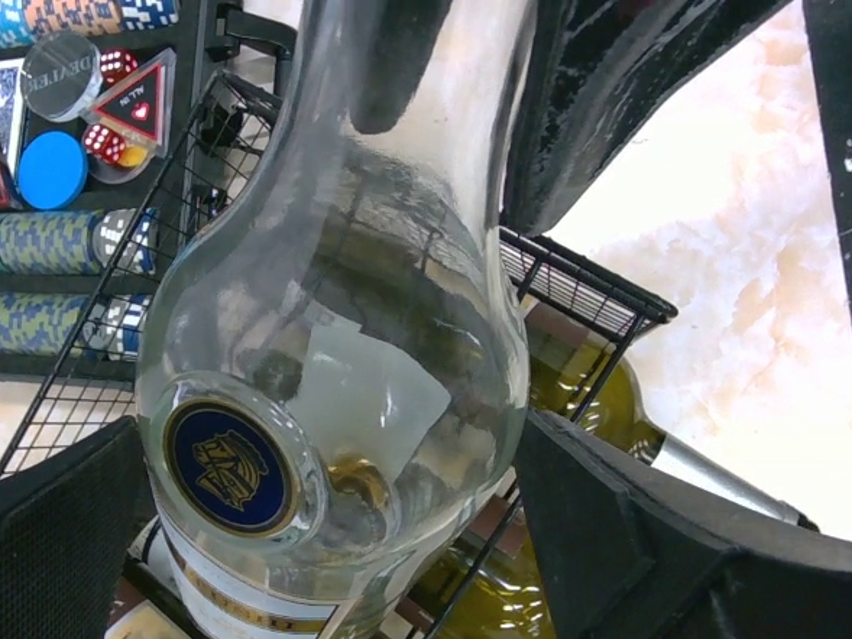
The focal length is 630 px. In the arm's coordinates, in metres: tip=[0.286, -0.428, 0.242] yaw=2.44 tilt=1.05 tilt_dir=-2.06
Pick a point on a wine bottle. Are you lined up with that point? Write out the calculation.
Wine bottle: at (333, 362)
Spot straight below the gripper: (337, 428)
Gap right in the picture ≈ 0.014 m
Gap up in the picture ≈ 0.011 m
Picture right, in the arm's axes = (cos(yaw), sin(yaw)) = (cos(2.44), sin(2.44)) = (-0.764, 0.645)
Picture up, in the arm's axes = (-sin(yaw), cos(yaw)) = (-0.645, -0.764)
Move = gap right × picture right + gap up × picture up = 0.014 × (-0.764, 0.645) + 0.011 × (-0.645, -0.764) = (-0.018, 0.001) m
Target = tip + move = (0.286, -0.428) + (-0.018, 0.001) = (0.268, -0.427) m
Length of the move = √((-0.018)² + 0.001²) = 0.018 m
Lined up (within 0.02 m)? 0.018 < 0.02, so yes
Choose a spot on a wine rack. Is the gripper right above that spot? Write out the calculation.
Wine rack: at (175, 213)
Spot straight below the gripper: (337, 428)
Gap right in the picture ≈ -0.157 m
Gap up in the picture ≈ 0.129 m
Picture right, in the arm's axes = (cos(yaw), sin(yaw)) = (cos(2.44), sin(2.44)) = (-0.764, 0.645)
Picture up, in the arm's axes = (-sin(yaw), cos(yaw)) = (-0.645, -0.764)
Move = gap right × picture right + gap up × picture up = -0.157 × (-0.764, 0.645) + 0.129 × (-0.645, -0.764) = (0.037, -0.200) m
Target = tip + move = (0.286, -0.428) + (0.037, -0.200) = (0.323, -0.628) m
Length of the move = √(0.037² + (-0.200)²) = 0.203 m
Lined up (within 0.02 m)? 0.203 ≥ 0.02, so no
